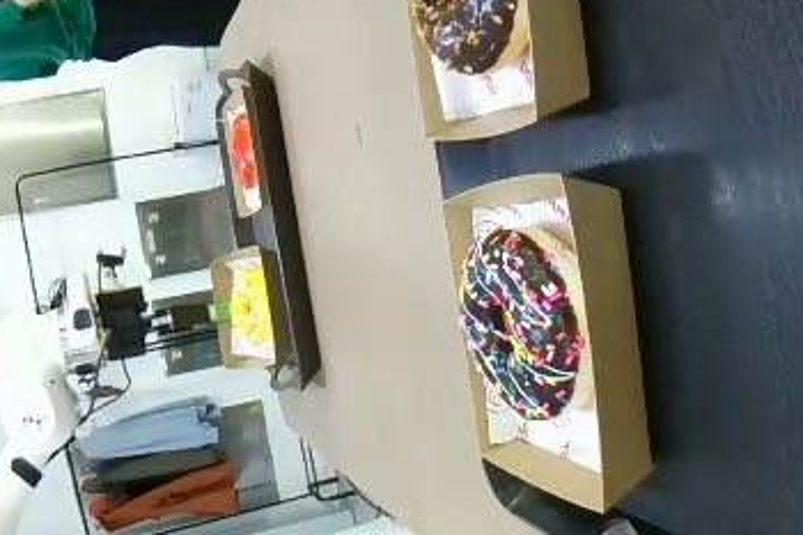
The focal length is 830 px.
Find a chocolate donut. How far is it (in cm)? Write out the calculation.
Position in the image: (521, 329)
Edge pixels: (490, 233), (551, 416)
Span in the image = √((551 − 490)² + (416 − 233)²) = 193 px
Real span ≈ 9.0 cm
Distance = focal length × real span / span in the image = 830 × 9.0 / 193 = 38.7 cm
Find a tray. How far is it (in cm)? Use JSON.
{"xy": [726, 115], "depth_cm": 26.7}
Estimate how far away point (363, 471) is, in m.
0.85
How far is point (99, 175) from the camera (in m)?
4.16
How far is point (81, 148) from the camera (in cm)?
411.3
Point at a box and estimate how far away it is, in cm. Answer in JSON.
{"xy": [597, 230], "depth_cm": 33.3}
